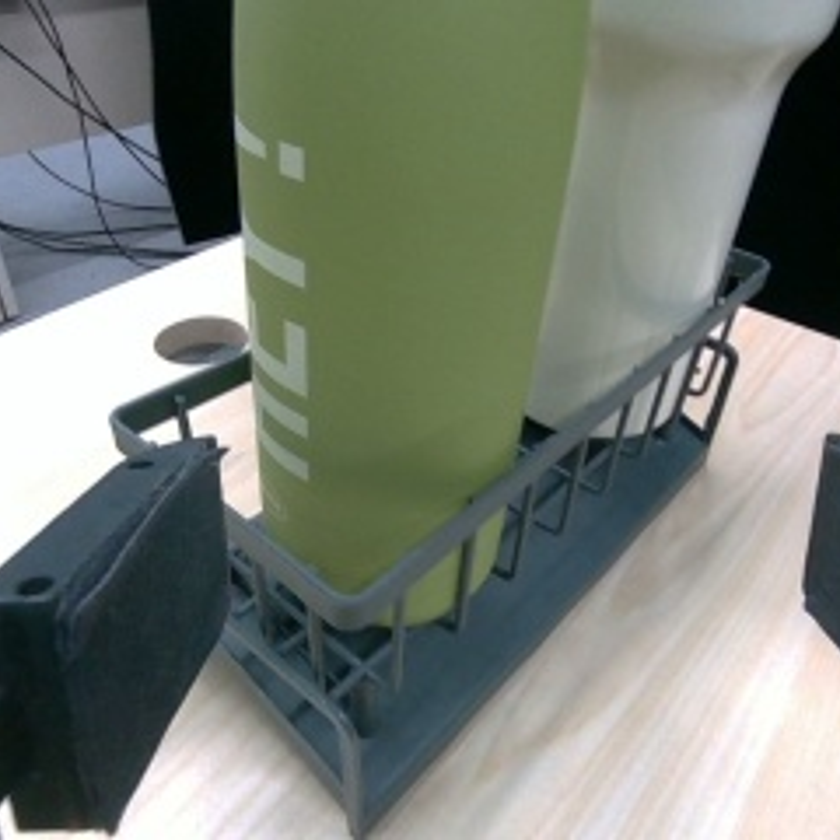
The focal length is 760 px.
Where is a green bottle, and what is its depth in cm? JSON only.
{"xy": [411, 96], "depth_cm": 12.7}
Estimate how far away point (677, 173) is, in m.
0.22
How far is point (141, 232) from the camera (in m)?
1.90
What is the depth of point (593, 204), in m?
0.23
